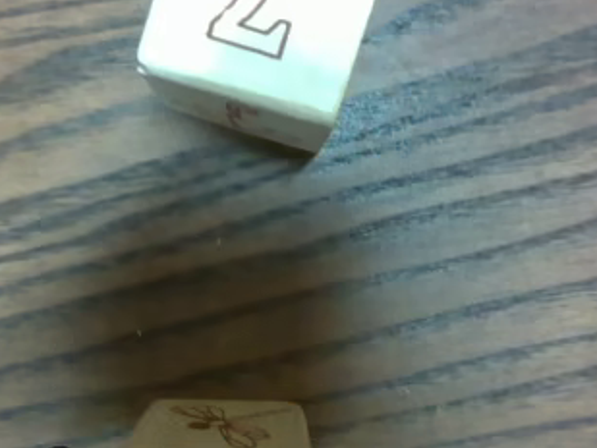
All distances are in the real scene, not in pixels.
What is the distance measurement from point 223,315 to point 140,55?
0.052 m

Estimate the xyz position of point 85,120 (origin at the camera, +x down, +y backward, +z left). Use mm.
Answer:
(-20, -118, 41)

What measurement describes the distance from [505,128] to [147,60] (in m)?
0.068

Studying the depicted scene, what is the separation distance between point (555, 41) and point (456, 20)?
0.060 ft

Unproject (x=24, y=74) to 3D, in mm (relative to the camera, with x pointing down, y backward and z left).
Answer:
(-29, -118, 53)

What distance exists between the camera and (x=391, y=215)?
12.1cm

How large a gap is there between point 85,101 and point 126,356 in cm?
5.0

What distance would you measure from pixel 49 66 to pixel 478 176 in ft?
0.276

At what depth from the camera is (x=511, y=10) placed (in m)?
0.123

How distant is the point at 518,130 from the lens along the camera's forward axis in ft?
0.401

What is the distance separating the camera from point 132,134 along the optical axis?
119 millimetres

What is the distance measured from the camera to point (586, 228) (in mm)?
122

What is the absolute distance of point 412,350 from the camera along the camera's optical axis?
120mm

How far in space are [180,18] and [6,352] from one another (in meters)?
0.073

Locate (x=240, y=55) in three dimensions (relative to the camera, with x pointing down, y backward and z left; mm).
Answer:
(-24, -90, 9)

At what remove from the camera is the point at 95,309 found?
11.7cm

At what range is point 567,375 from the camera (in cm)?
12.2

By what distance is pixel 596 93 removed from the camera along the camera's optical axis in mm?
123
